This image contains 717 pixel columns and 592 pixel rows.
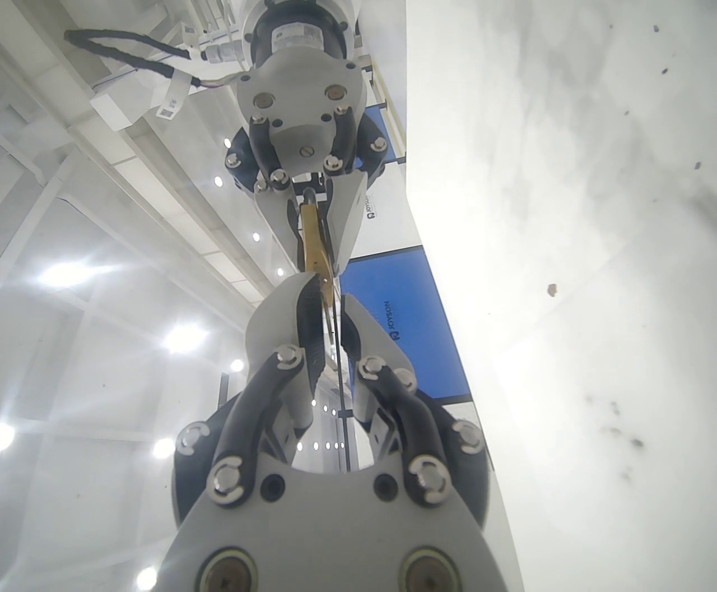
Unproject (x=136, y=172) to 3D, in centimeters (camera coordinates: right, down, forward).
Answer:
(-264.6, -165.2, 335.2)

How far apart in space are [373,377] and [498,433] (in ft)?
1.423

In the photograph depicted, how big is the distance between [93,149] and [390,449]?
4618 mm

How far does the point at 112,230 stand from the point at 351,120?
14.287 feet

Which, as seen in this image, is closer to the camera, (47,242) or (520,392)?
(520,392)

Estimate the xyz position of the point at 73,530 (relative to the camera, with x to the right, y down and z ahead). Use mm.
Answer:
(-2910, 2540, 2529)

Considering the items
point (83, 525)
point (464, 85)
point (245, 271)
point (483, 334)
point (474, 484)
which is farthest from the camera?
point (245, 271)

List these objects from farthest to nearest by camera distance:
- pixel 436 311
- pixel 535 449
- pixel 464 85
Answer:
pixel 436 311, pixel 464 85, pixel 535 449

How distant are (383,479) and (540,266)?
0.264m

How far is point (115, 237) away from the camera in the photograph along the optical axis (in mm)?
3325

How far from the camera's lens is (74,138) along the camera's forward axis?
2.849m

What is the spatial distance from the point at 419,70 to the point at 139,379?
14.324 feet

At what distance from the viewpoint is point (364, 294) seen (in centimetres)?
258.2

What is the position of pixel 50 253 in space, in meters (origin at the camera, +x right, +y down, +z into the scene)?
(-3.104, -0.486, 2.655)

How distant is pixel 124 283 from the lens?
3.392 m

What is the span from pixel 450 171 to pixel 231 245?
5.179 meters

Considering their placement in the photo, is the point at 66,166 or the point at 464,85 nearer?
the point at 464,85

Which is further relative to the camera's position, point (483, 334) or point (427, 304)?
point (427, 304)

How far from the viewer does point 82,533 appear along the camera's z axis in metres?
2.604

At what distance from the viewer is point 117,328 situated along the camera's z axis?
327.9 centimetres

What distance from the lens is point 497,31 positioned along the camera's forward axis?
228 mm

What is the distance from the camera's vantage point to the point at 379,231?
9.566 ft

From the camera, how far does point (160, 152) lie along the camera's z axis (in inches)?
149.81
